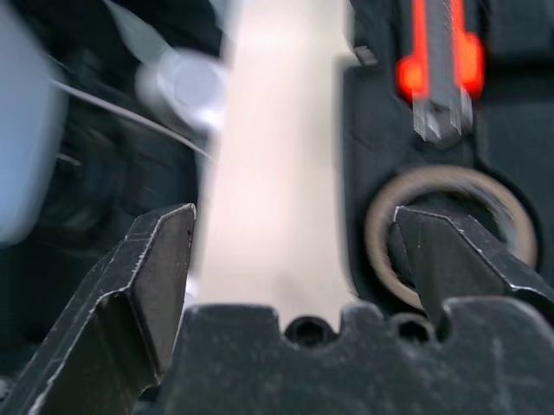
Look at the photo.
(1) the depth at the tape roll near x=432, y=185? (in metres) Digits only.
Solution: 0.117
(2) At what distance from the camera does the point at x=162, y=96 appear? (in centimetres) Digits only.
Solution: 35.0
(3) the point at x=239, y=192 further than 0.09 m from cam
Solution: Yes.
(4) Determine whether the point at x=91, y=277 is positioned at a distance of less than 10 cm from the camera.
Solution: Yes.
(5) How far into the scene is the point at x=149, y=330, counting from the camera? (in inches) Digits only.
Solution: 2.5
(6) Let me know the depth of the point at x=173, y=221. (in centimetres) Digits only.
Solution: 8.5
